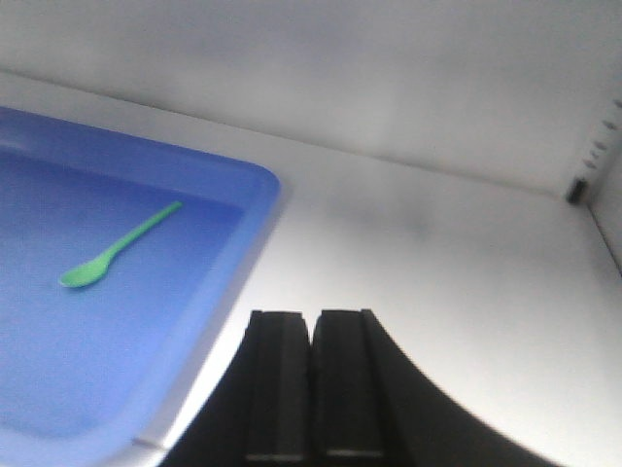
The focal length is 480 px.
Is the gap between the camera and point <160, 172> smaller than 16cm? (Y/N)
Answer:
N.
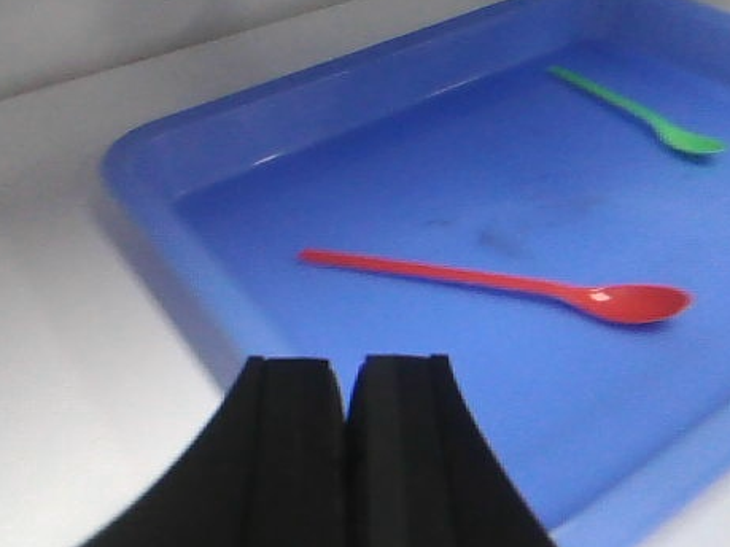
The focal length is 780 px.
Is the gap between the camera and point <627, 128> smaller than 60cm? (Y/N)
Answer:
Y.
